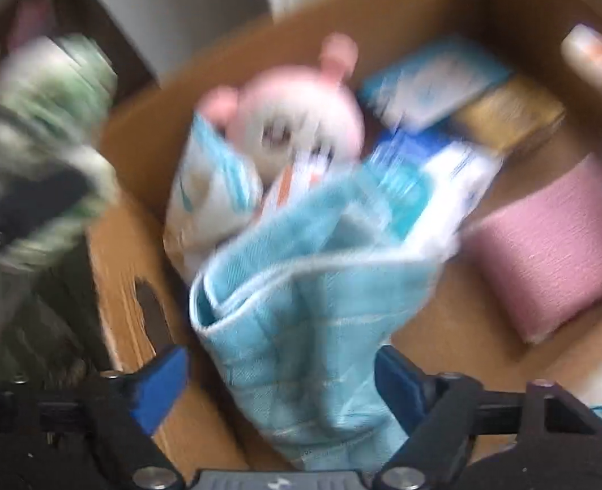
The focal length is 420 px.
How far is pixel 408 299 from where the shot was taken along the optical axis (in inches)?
8.65

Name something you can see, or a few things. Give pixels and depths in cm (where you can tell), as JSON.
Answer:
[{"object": "crumpled light-blue checked towel", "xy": [307, 316]}, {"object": "pink plush toy", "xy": [301, 106], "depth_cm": 28.9}]

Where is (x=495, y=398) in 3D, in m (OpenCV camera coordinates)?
(0.044, 0.034, 0.084)

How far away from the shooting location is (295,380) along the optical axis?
0.725 ft

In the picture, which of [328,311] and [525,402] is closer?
[525,402]

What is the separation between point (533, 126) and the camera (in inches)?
12.21

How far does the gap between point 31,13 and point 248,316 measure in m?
1.165

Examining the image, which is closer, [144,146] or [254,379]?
[254,379]

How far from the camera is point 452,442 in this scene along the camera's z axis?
0.067m

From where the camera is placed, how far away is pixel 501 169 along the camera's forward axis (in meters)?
0.319

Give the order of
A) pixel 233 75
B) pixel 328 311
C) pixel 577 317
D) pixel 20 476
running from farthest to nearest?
pixel 233 75 → pixel 577 317 → pixel 328 311 → pixel 20 476

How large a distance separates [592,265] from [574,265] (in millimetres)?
15

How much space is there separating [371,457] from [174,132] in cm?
26.8

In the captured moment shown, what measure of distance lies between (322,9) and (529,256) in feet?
0.777

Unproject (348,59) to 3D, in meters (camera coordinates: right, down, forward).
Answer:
(0.041, -0.155, 0.331)

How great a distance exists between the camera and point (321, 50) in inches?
12.53

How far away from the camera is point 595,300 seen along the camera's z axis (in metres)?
0.243

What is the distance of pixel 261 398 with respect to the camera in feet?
0.739
